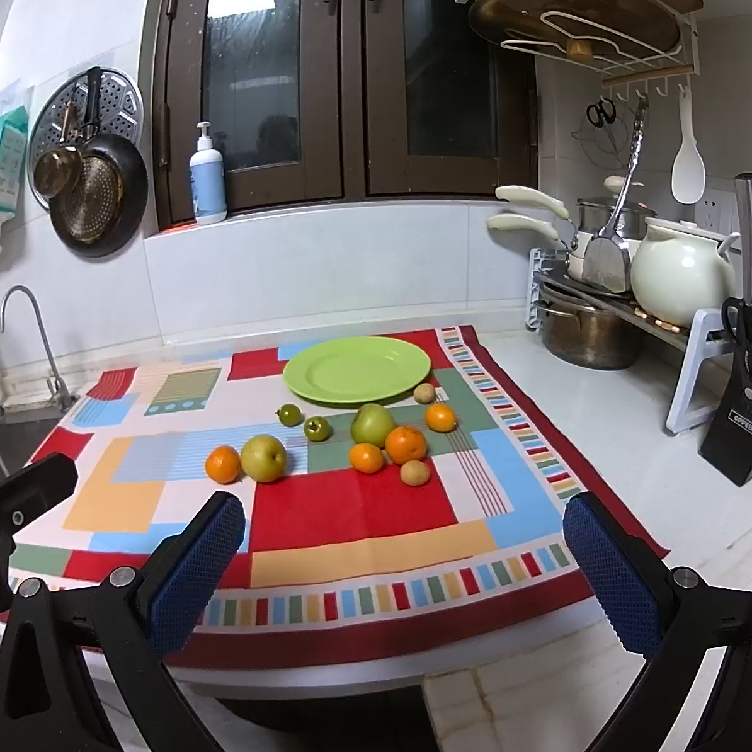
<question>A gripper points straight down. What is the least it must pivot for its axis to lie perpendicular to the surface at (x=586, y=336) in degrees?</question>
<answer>87 deg</answer>
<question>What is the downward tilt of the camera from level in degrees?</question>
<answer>27 deg</answer>
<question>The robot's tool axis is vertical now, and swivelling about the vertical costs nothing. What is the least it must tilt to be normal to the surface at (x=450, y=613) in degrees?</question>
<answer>0 deg</answer>
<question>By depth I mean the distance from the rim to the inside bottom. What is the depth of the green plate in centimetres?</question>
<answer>1.4 cm</answer>
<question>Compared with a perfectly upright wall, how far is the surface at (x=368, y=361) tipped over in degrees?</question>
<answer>86 deg</answer>
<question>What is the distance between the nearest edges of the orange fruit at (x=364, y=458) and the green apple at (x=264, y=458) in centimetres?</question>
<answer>6.3 cm</answer>
